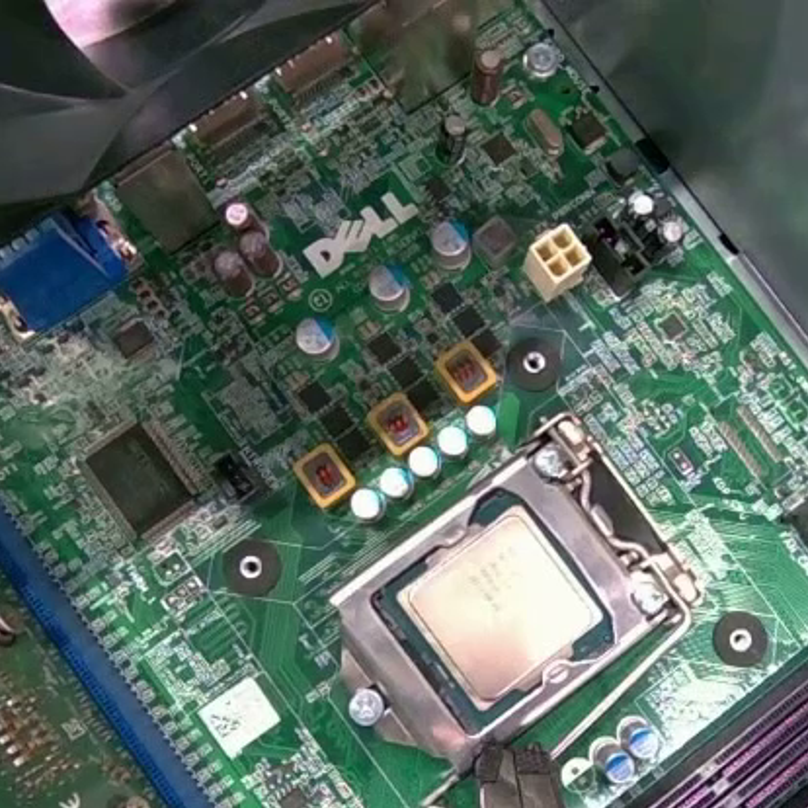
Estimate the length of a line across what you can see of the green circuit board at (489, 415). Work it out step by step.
Physical size: about 16.0 cm
Opposite edges: (133, 684), (714, 246)
Size in pixels = sqrt((714 - 133)^2 + (684 - 246)^2) = 728 px
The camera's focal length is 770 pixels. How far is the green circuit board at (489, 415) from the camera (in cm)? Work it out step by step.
Depth = focal length * physical size / size in pixels = 770 * 16.0 / 728 = 16.9 cm
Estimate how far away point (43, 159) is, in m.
0.110
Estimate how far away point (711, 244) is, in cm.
17.6
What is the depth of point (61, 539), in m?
0.162
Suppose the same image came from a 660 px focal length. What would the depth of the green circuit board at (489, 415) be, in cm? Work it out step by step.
Depth = focal length * physical size / size in pixels = 660 * 16.0 / 728 = 14.5 cm
